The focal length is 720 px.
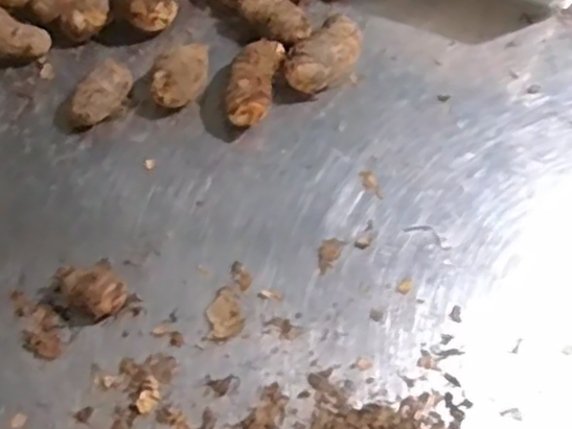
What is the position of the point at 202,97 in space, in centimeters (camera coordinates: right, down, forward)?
(-7.4, -10.3, 62.8)

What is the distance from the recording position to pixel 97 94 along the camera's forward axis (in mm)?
593

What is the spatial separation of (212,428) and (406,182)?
0.252 metres

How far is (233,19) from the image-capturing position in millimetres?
651

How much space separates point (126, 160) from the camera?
605 millimetres

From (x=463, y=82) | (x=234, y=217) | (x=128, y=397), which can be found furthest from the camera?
(x=463, y=82)

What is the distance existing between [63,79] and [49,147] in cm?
6.7

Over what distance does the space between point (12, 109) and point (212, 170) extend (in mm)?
188

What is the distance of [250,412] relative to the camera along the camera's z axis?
20.62 inches

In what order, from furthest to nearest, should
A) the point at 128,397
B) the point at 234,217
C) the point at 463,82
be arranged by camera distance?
the point at 463,82 > the point at 234,217 > the point at 128,397

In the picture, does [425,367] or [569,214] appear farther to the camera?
[569,214]

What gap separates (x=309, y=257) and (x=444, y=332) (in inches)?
4.64

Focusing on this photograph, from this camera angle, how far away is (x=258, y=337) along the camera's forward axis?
0.548 meters

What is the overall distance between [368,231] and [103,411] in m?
0.248

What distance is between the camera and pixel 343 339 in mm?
551

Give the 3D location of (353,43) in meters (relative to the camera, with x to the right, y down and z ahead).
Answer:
(0.057, -0.146, 0.614)

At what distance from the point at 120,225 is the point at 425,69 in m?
0.301

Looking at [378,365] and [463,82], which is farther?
[463,82]

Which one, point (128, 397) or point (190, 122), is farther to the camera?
point (190, 122)

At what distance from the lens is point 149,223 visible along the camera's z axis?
0.578m

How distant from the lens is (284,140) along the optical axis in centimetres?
61.8

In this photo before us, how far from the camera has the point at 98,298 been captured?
0.525 m

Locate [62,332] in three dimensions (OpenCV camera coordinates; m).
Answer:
(-0.171, 0.090, 0.542)
